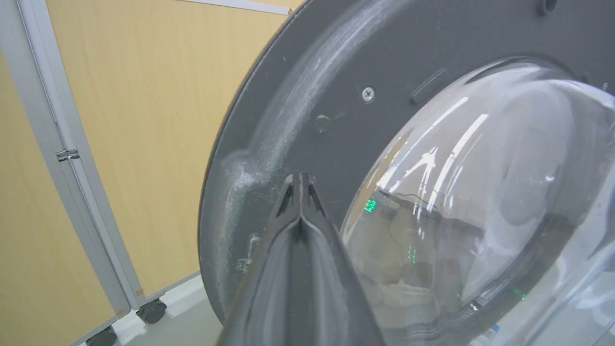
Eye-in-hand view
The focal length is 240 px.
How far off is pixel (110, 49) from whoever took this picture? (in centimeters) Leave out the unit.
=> 43.6
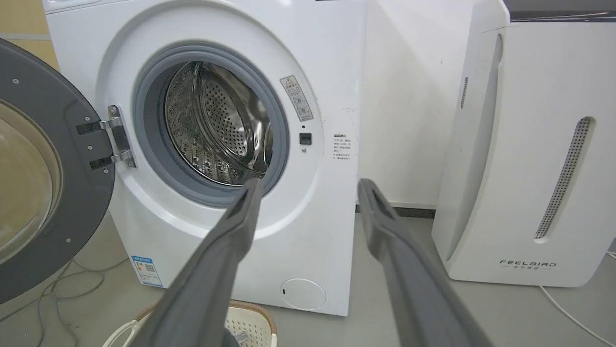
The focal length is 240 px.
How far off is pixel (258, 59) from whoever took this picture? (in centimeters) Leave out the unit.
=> 40.8
